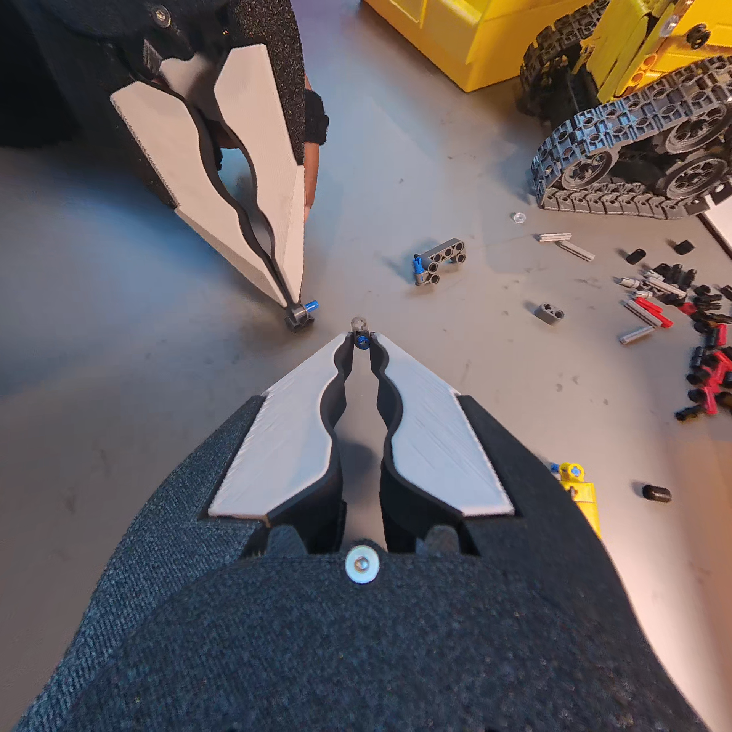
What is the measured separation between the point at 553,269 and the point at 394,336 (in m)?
0.125

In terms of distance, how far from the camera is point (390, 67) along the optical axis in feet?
0.948

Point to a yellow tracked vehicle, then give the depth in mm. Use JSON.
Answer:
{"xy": [633, 138], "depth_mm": 183}

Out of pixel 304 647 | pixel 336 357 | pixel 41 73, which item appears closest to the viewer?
pixel 304 647

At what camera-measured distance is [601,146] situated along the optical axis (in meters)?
0.188

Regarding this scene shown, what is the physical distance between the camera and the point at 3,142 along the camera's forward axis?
0.214 meters

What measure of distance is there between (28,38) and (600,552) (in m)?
0.390

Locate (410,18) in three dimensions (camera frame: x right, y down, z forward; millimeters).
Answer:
(40, -313, 277)

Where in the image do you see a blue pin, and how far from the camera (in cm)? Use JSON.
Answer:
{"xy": [362, 342], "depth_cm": 14.3}

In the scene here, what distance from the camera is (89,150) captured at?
0.223 metres

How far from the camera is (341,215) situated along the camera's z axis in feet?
0.711

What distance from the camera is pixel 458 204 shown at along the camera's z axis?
0.228m

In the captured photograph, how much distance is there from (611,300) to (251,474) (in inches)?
9.51

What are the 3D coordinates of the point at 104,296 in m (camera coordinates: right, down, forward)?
(-0.154, -0.041, 0.181)

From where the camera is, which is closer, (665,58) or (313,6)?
(665,58)

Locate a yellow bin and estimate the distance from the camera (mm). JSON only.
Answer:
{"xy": [455, 39], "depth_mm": 247}

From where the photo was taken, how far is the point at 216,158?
6.50 inches

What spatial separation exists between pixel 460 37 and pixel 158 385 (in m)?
0.337

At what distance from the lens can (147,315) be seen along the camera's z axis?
0.584ft

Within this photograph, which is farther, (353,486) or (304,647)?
(353,486)
